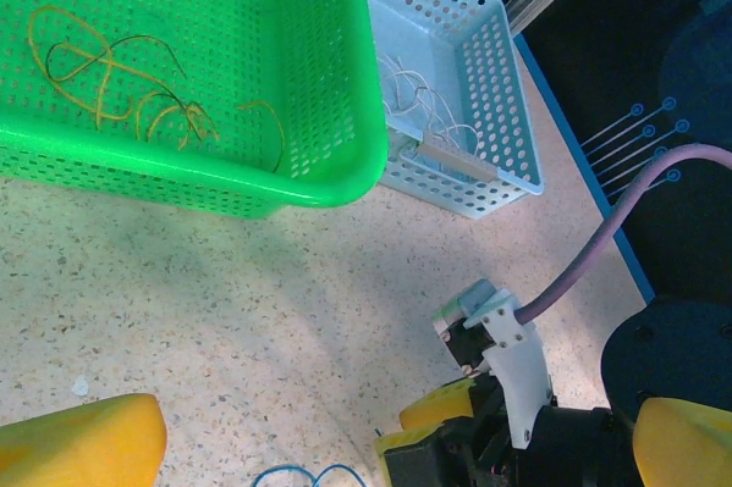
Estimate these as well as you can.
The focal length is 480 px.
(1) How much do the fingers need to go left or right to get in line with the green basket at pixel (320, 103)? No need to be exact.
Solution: Left: 6 cm
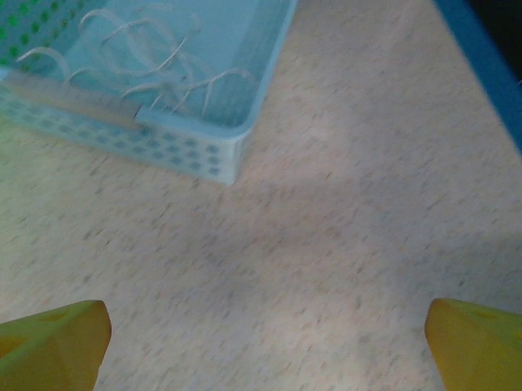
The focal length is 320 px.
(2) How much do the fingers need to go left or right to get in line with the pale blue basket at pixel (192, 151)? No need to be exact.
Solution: Left: 5 cm
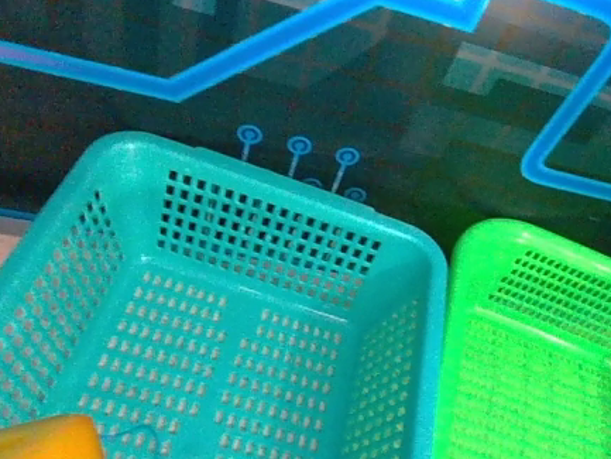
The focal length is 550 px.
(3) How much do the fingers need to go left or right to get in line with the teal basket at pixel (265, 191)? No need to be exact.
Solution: Left: 8 cm
